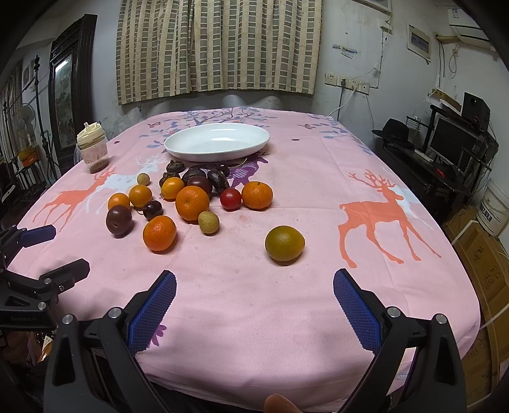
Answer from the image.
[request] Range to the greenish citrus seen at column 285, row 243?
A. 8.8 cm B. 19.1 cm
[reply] B
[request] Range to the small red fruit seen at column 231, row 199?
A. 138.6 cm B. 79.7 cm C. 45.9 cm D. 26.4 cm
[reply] D
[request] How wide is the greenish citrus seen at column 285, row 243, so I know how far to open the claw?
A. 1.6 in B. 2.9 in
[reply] A
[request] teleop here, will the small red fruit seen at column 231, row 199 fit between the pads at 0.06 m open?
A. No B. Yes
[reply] B
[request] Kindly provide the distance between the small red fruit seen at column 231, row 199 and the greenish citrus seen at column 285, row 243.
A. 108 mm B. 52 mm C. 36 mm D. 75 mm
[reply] A
